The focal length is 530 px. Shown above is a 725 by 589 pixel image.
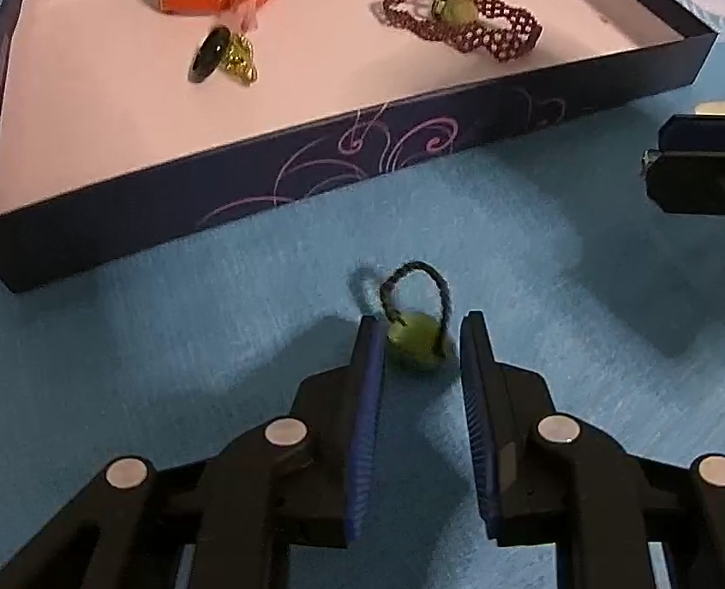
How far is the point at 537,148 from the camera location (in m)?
0.175

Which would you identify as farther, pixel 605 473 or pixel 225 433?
pixel 225 433

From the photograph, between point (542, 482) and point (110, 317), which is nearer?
point (542, 482)

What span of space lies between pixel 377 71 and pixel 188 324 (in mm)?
120

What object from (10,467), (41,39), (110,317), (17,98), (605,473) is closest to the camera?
(605,473)

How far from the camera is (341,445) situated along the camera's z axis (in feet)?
0.280

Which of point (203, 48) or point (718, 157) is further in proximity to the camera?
point (203, 48)

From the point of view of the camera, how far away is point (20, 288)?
13.4 centimetres

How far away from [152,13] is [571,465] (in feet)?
0.784

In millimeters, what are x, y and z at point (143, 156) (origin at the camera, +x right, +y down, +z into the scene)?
(-75, -43, 162)

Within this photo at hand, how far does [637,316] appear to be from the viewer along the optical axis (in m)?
0.142

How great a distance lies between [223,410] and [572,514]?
86 millimetres

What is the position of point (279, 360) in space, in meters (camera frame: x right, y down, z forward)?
(-0.021, 0.017, 0.133)

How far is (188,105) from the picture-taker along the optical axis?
17.5 centimetres

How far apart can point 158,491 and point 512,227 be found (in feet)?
0.408

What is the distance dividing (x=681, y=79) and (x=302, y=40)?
0.174m

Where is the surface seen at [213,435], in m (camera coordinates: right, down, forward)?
(-0.036, 0.035, 0.122)

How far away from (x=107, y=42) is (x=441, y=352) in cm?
18.9

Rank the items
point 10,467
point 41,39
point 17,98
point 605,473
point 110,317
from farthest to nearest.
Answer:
point 41,39, point 17,98, point 110,317, point 10,467, point 605,473

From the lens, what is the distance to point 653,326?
141 millimetres

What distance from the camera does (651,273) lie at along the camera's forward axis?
0.150 metres

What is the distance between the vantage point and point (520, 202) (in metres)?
0.162

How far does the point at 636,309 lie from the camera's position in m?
0.144
